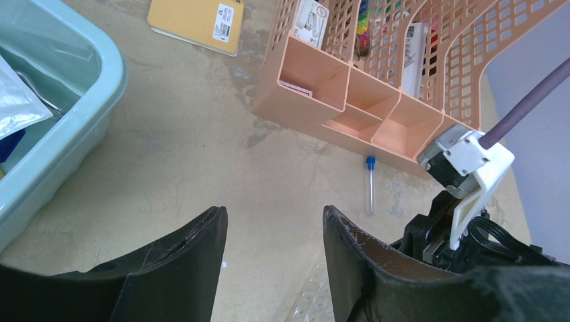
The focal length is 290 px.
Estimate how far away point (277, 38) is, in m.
0.355
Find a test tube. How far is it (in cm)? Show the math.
Position in the image: (371, 160)
Edges: (370, 156), (370, 214)
Apparent size = 214 - 156 = 58 px
Actual size ≈ 8.5 cm
Distance = focal length · actual size / apparent size = 290 · 8.5 / 58 = 42.5 cm
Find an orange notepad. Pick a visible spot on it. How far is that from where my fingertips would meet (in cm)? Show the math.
Where the fingertips would meet: at (274, 212), depth ≈ 14.8 cm
Orange notepad: at (200, 21), depth ≈ 35.3 cm
Forward = object depth - fingertip depth = 35.3 - 14.8 = 20.5 cm
Right of the fingertips ≈ -10.1 cm
Down from the fingertips ≈ -20.0 cm
Distance = √(forward² + right² + down²) = √(20.5² + (-10.1)² + (-20.0)²) = 30.4 cm
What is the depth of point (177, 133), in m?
0.326
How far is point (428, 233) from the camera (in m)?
0.206
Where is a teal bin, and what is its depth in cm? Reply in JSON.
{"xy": [56, 47], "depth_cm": 21.0}
